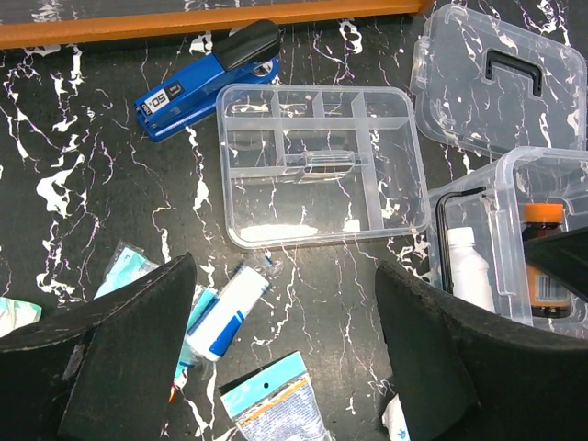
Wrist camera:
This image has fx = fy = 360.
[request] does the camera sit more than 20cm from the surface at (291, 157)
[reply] yes
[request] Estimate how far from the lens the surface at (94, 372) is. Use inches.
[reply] It's roughly 2.9in from the lens.
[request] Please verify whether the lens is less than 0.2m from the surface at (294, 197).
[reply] no
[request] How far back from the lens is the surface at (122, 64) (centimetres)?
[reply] Maybe 34.3cm.
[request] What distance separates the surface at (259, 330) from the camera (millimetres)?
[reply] 330mm or so.
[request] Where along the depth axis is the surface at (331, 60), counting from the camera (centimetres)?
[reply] It's about 39.6cm away.
